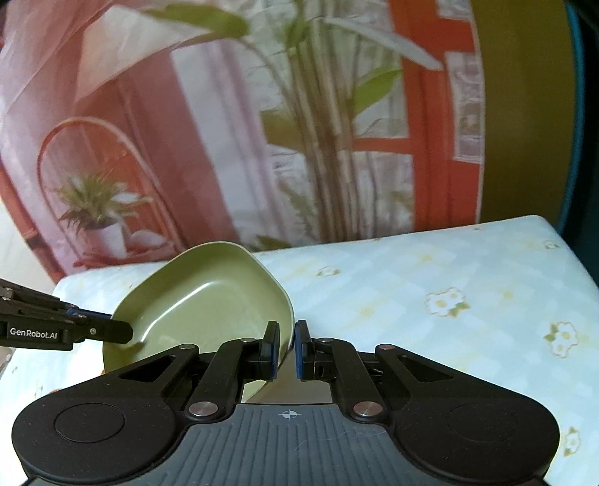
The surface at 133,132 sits 37 cm from the camera.
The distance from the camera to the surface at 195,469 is 4 cm.
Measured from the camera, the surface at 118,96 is 32 cm away.
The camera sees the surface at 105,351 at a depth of 17 cm.
